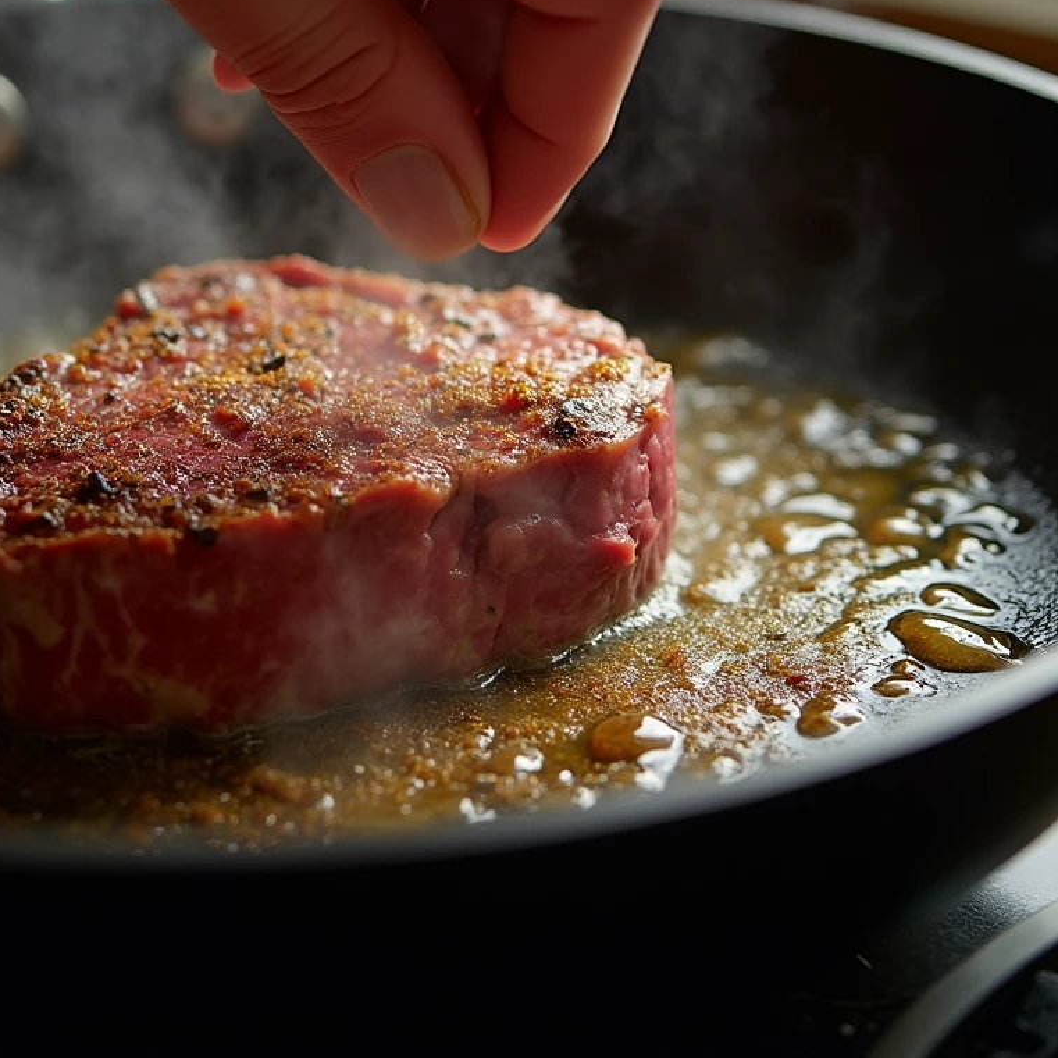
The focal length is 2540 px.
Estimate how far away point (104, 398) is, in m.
0.35
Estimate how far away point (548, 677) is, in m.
0.34
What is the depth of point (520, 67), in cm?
31.0
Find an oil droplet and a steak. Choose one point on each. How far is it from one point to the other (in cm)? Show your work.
Oil droplet: pixel (955, 643), depth ≈ 35.0 cm
Steak: pixel (285, 502), depth ≈ 32.5 cm
Difference across the image ≈ 9.4 cm
Depth difference = 35.0 − 32.5 = 2.5 cm
Total distance = √(difference across the image² + depth difference²) = √(9.4² + 2.5²) = 9.7 cm
